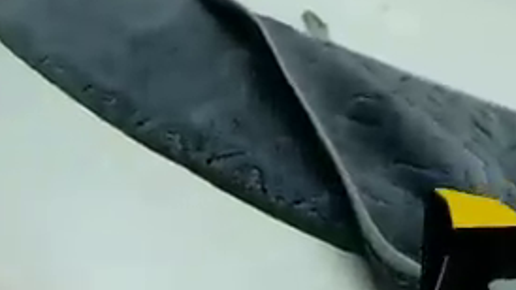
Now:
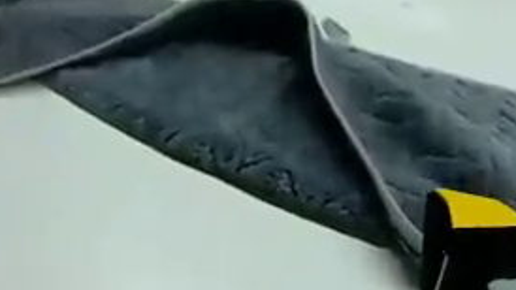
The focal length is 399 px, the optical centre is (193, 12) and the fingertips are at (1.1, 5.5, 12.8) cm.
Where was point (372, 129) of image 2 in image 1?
[345, 131]
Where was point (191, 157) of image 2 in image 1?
[161, 145]
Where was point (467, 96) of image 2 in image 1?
[443, 104]
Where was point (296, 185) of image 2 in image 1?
[266, 183]
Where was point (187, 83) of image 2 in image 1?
[160, 69]
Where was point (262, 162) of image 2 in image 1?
[233, 157]
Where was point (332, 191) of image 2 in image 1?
[302, 191]
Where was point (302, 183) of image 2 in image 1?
[272, 181]
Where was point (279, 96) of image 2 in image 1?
[252, 90]
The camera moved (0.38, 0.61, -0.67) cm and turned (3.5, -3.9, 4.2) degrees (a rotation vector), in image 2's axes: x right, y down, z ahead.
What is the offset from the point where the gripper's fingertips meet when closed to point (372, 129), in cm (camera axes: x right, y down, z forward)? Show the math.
Match in image 1: (345, 131)
Lens distortion: too large to triangulate
Depth ≈ 19.7 cm
Right of the camera ≈ 9.8 cm
Down from the camera ≈ 6.4 cm
Offset = (right, down, depth) − fingertips = (9.8, 6.4, 19.7) − (1.1, 5.5, 12.8) = (8.7, 0.9, 6.9) cm
Between the fingers? no
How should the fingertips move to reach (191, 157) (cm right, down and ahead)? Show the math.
Match in image 1: (161, 145)
Lens distortion: small
With the camera's turn undone = (161, 145) rotated by (-3.5, 3.9, -4.2) degrees = (199, 173)
Shift in y = 173 − 157 = 16 px
Pixels from centre = 173 − 12 = 161 px
Depth = (focal length × move down − pixels from centre × move ahead) ÷ shift = (399 × 0.61 − 161 × (-0.67)) ÷ 16 = (243.39 − (-107.87)) ÷ 16 = 351.26 ÷ 16 = 22.0 cm
Right of the camera ≈ -0.1 cm
Down from the camera ≈ 8.3 cm
Offset = (right, down, depth) − fingertips = (-0.1, 8.3, 22.0) − (1.1, 5.5, 12.8) = (-1.2, 2.8, 9.2) cm
Between the fingers? no
